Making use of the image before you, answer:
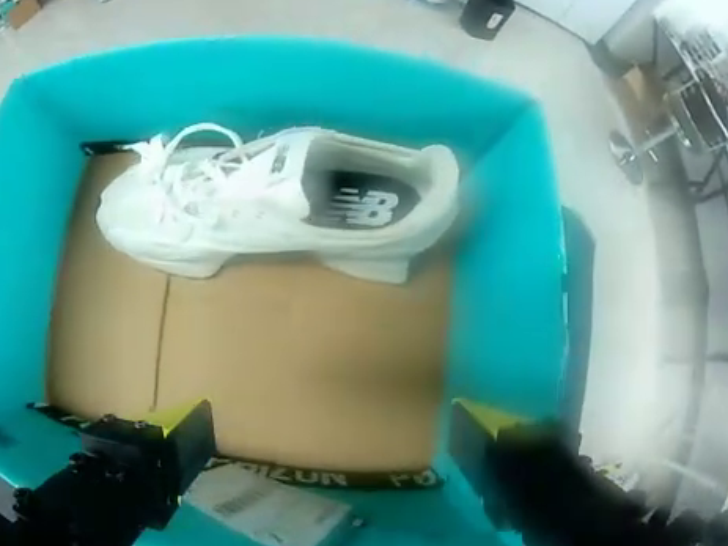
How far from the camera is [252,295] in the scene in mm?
268

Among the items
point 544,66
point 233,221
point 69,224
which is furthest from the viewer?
point 544,66

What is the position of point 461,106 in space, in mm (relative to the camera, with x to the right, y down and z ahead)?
(68, -113, 199)

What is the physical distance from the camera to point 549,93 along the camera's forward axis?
4.679 ft

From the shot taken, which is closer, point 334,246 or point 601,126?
point 334,246

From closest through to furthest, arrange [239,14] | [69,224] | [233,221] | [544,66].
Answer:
[233,221] → [69,224] → [239,14] → [544,66]

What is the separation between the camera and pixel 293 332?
26.9 cm

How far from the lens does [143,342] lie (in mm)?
242

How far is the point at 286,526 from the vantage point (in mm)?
150

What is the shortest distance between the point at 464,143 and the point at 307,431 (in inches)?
10.54

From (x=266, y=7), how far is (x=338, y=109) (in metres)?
1.678

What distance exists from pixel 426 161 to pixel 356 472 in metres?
0.252

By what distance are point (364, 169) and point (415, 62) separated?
95 millimetres

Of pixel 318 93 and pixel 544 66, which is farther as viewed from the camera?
pixel 544 66

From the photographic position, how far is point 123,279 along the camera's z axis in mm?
246

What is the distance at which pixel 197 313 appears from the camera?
257 mm

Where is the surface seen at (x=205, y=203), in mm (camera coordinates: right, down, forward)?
(-98, -44, 187)

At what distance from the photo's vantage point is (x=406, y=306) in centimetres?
28.9

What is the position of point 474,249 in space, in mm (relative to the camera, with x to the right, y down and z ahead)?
(89, -19, 258)

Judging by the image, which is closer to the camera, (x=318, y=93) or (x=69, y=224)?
(x=318, y=93)

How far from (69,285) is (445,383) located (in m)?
0.374

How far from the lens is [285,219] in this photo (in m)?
0.176

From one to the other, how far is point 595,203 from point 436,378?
155.0 centimetres
